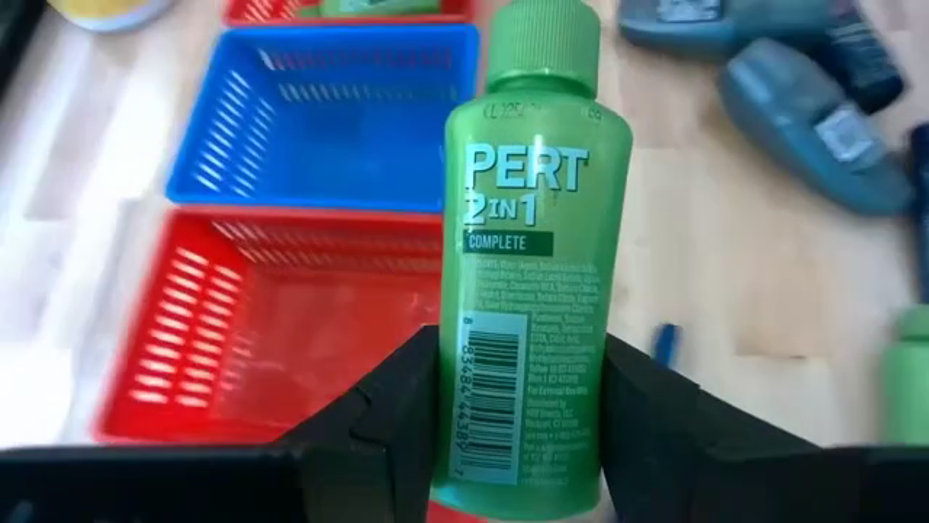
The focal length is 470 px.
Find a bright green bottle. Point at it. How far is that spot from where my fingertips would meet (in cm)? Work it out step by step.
Where the fingertips would meet: pixel (512, 348), depth ≈ 11.0 cm
Bright green bottle: pixel (536, 249), depth ≈ 8.1 cm
Ahead = object depth - fingertip depth = 8.1 - 11.0 = -2.9 cm
Right of the fingertips ≈ 0.2 cm
Down from the fingertips ≈ -2.2 cm
Total distance = √(ahead² + right² + down²) = √((-2.9)² + 0.2² + (-2.2)²) = 3.6 cm
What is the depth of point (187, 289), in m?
0.242
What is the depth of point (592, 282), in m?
0.084
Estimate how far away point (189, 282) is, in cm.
24.3
